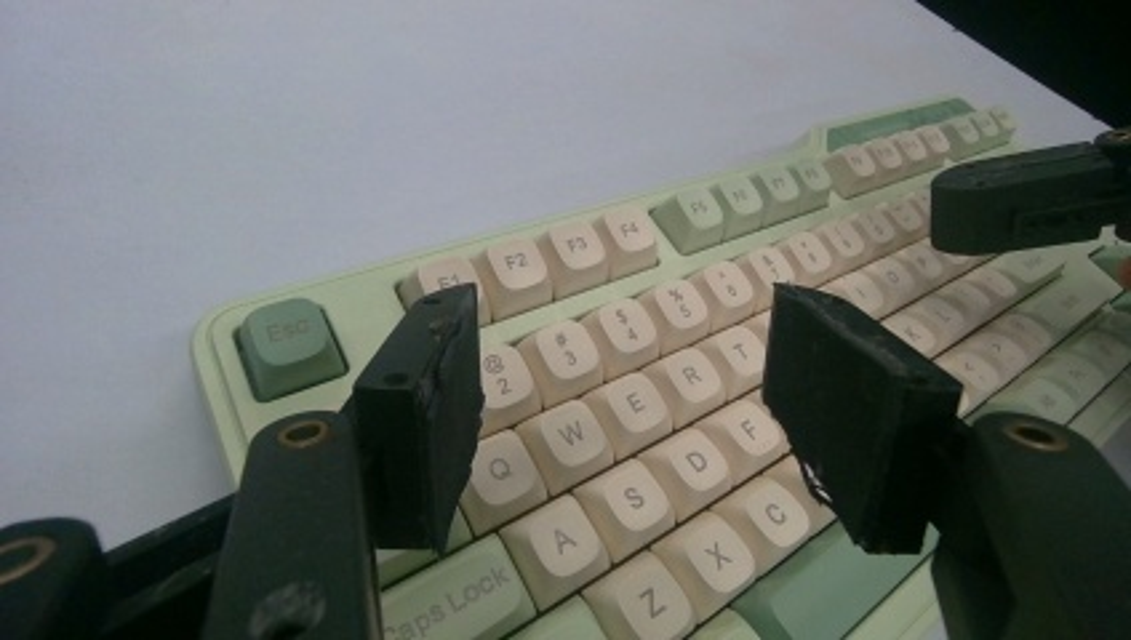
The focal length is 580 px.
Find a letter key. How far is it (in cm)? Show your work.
Position in the image: (628, 438)
Edge pixels: (614, 382), (650, 444)
Apparent size = √((650 − 614)² + (444 − 382)²) = 72 px
Actual size ≈ 1.7 cm
Distance from the camera = focal length × actual size ÷ apparent size = 580 × 1.7 ÷ 72 = 13.7 cm
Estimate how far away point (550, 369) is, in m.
0.137
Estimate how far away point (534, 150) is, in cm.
24.3
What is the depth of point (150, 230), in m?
0.176
